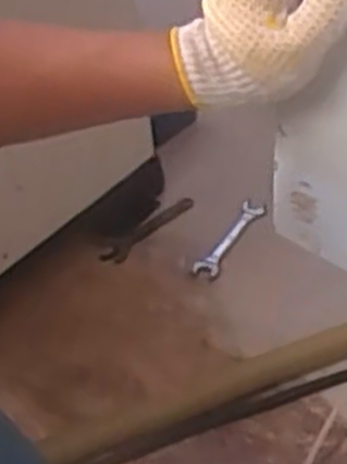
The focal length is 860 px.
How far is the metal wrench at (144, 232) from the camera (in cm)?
199.4
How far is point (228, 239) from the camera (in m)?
1.962
